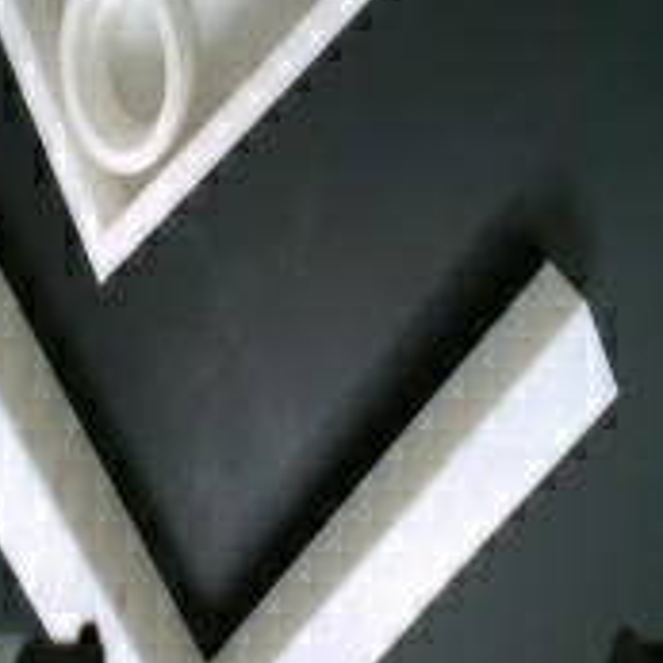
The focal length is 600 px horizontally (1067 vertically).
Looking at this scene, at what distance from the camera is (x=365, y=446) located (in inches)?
8.54

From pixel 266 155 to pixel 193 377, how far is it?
0.166 ft

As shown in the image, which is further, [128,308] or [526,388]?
[128,308]

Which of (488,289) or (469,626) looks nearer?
(488,289)

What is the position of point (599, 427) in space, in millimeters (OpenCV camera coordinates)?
(96, 19, 220)

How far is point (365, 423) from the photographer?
0.706ft

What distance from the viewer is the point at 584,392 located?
0.605 ft

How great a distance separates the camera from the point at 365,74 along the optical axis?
0.642 feet

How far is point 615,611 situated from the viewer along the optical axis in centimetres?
23.2

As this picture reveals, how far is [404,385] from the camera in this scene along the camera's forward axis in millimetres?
214

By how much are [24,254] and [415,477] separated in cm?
13.6

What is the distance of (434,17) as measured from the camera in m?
0.194

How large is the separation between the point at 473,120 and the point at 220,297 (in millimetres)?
90

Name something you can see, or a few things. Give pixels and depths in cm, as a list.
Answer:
- round socket (124, 55): 19.1 cm

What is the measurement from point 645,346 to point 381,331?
93mm

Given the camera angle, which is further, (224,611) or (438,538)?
(224,611)

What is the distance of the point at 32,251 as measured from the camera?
0.657ft

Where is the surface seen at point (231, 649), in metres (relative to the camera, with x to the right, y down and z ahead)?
(-0.035, 0.063, 0.210)
